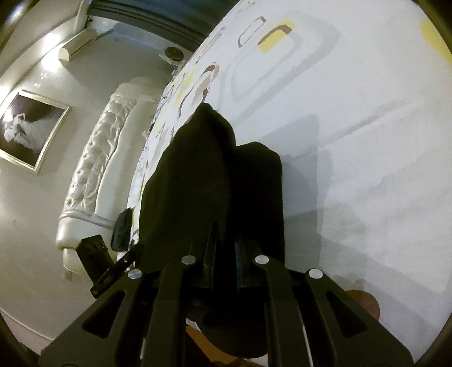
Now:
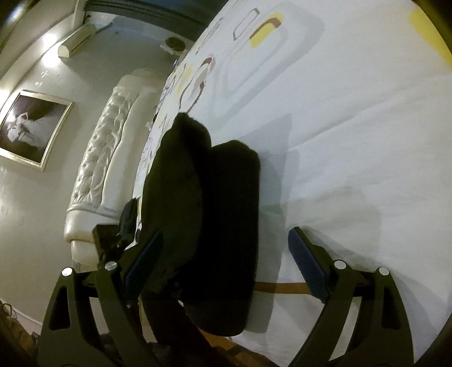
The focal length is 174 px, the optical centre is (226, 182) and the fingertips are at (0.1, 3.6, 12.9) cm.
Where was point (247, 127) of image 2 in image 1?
[262, 130]
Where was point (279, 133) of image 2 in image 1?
[303, 135]
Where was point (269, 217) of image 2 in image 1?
[298, 224]
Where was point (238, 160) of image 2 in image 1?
[262, 162]
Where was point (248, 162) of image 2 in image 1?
[272, 164]
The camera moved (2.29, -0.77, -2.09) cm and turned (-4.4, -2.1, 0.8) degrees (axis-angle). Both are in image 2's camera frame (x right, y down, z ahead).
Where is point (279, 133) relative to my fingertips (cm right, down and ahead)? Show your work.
In image 1: (303, 135)
Lens distortion: too large to triangulate
Depth by eye ≈ 14.9 cm
Right of the camera ≈ 4.9 cm
Down from the camera ≈ -4.4 cm
Offset = (right, down, depth) - fingertips = (4.9, -4.4, 14.9) - (0.1, 3.6, 12.9) = (4.8, -8.0, 2.0) cm
Is that point where the fingertips would close? no
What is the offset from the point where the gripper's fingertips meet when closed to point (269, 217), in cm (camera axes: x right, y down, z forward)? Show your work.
In image 1: (298, 224)
Lens distortion: too large to triangulate
Depth by eye ≈ 13.7 cm
Right of the camera ≈ 3.5 cm
Down from the camera ≈ 2.9 cm
Offset = (right, down, depth) - fingertips = (3.5, 2.9, 13.7) - (0.1, 3.6, 12.9) = (3.4, -0.7, 0.8) cm
Is that point where the fingertips would close? maybe
